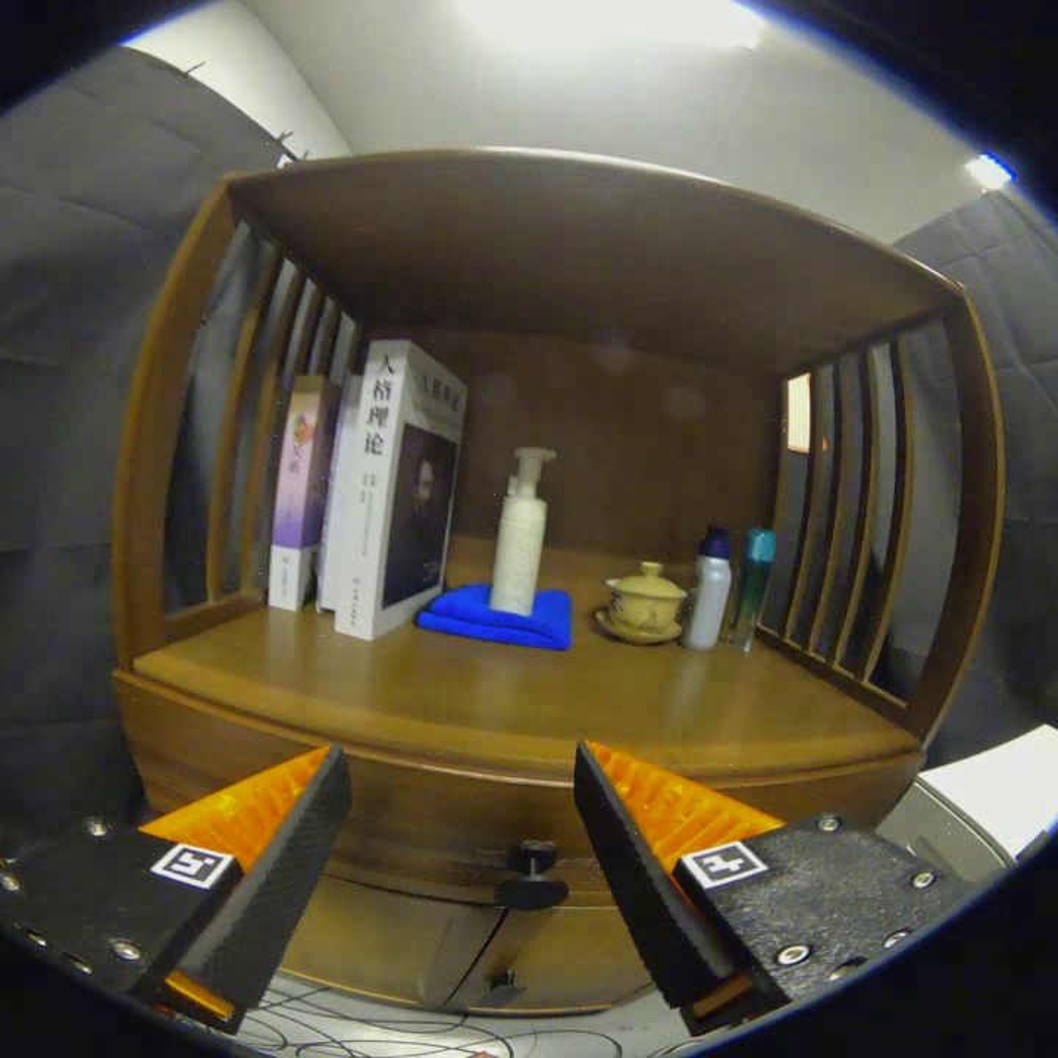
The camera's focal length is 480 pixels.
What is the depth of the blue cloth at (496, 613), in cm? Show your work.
Real size ~ 13.3 cm
Edge pixels: (427, 607), (571, 621)
Size in the image = sqrt((571 - 427)**2 + (621 - 607)**2) = 145 px
Depth = focal length * real size / size in the image = 480 * 13.3 / 145 = 44.0 cm
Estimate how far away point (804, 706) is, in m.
0.28
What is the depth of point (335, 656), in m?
0.33
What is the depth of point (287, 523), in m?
0.40
